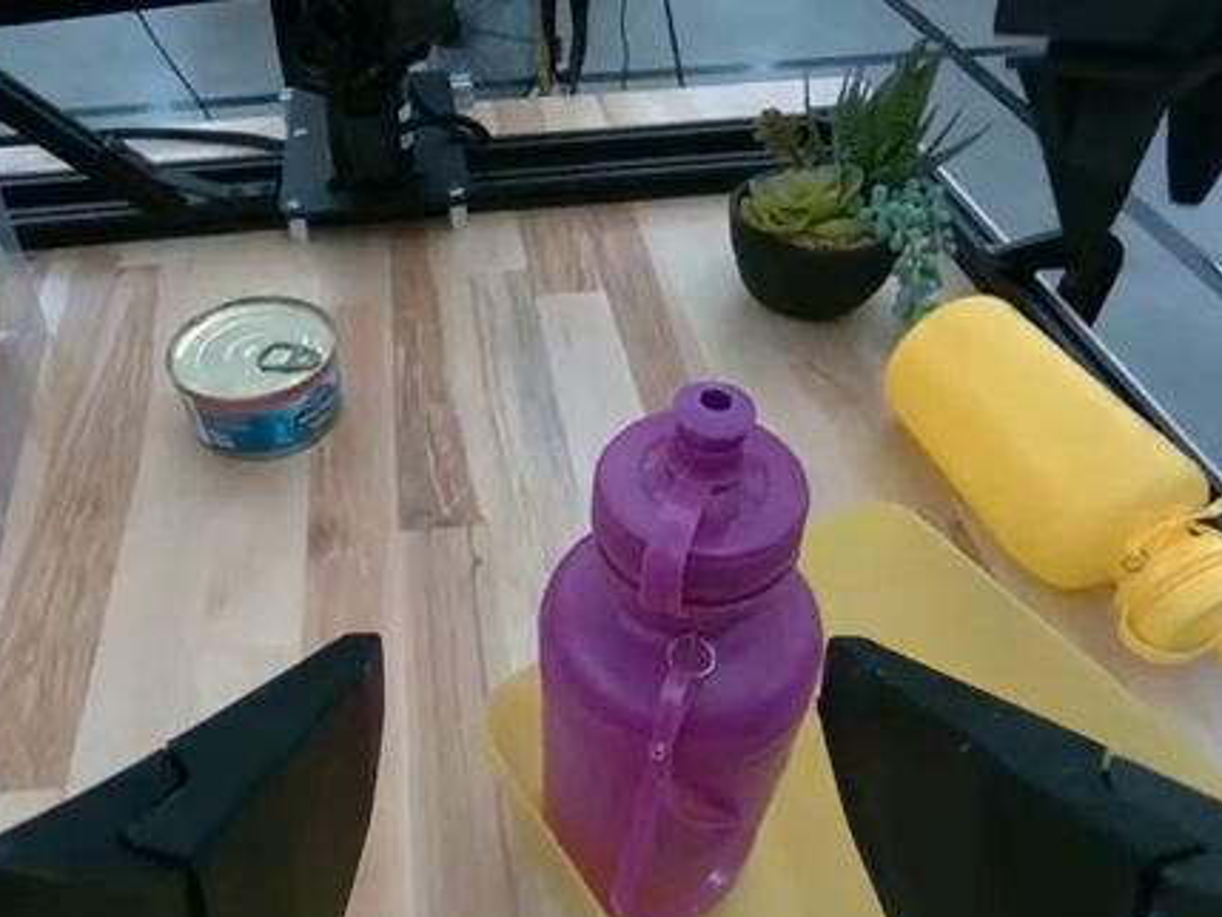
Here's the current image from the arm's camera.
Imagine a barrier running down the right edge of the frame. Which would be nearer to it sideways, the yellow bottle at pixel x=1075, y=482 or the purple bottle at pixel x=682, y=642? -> the yellow bottle
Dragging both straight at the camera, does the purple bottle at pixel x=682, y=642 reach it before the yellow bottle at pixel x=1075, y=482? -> yes
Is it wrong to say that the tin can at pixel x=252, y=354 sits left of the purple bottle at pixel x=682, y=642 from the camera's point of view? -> no
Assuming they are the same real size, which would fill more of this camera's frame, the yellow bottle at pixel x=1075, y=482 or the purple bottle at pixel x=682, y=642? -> the purple bottle
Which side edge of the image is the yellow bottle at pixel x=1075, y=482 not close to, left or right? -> left
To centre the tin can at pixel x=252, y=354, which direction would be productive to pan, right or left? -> left
